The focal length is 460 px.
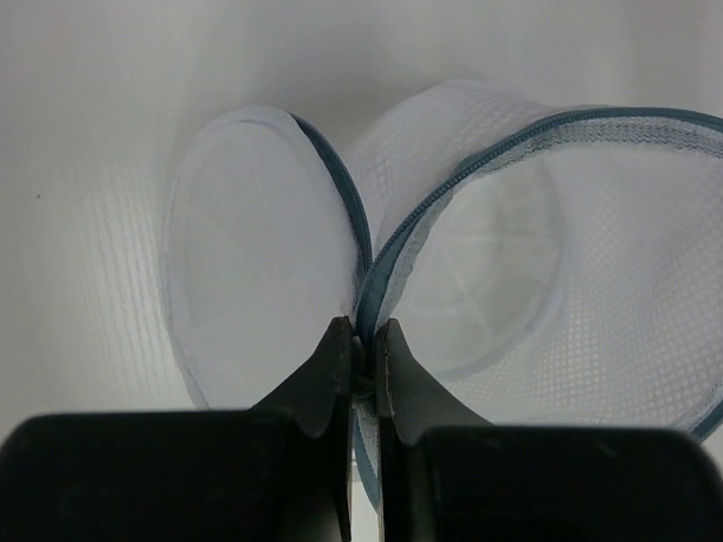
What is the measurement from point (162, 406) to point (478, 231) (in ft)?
0.697

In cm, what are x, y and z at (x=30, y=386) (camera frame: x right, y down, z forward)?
(-19.1, 6.6, 26.3)

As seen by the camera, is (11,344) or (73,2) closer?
(73,2)

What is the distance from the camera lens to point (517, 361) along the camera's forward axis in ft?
0.836

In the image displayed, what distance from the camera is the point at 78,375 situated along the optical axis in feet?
0.868

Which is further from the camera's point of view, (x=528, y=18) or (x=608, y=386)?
(x=528, y=18)

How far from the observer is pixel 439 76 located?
0.245 meters

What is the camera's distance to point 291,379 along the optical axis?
94mm

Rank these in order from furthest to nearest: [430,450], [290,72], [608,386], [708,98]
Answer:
[708,98] > [290,72] > [608,386] > [430,450]

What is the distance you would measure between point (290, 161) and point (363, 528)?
175 mm

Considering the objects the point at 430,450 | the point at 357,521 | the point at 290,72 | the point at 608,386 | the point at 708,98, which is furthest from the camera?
the point at 708,98

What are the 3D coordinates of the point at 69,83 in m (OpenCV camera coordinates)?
(-0.145, -0.093, 0.226)

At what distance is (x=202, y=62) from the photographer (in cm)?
23.1

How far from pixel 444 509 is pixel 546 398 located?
227mm

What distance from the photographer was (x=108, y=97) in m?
0.230

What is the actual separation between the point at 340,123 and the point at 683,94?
198 mm

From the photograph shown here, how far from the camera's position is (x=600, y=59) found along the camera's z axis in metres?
0.251

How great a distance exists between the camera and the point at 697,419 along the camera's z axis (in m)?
0.180

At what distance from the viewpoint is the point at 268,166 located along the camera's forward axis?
0.786 ft

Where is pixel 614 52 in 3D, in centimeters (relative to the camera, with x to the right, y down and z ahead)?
(13.9, -12.0, 25.1)

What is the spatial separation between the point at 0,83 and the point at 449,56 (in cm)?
22.4

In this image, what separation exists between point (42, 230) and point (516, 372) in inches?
10.47

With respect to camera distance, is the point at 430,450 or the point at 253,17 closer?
the point at 430,450
